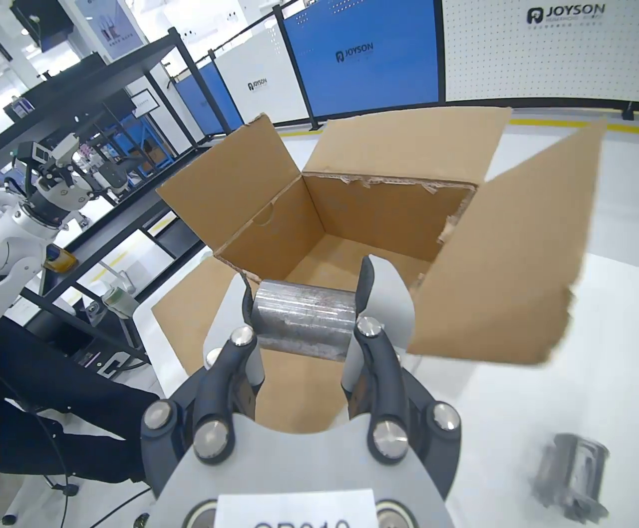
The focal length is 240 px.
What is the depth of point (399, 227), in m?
0.387
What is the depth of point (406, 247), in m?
0.416
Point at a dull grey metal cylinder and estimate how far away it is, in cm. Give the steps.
Position in the image: (302, 320)
Endpoints: (296, 354), (308, 285)
Size in pixels = √((308 - 296)² + (354 - 285)²) = 70 px
True size ≈ 3.3 cm
Distance = focal length · true size / size in pixels = 240 · 3.3 / 70 = 11.3 cm
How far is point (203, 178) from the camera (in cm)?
37.5
